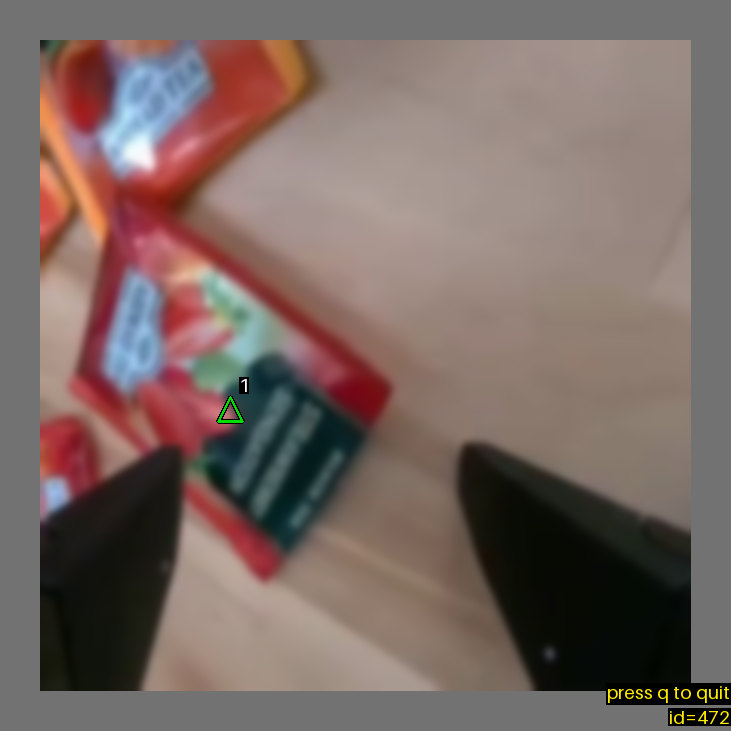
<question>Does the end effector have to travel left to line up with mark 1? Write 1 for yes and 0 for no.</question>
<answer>1</answer>
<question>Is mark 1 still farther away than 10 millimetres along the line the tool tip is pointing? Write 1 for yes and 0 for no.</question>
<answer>1</answer>
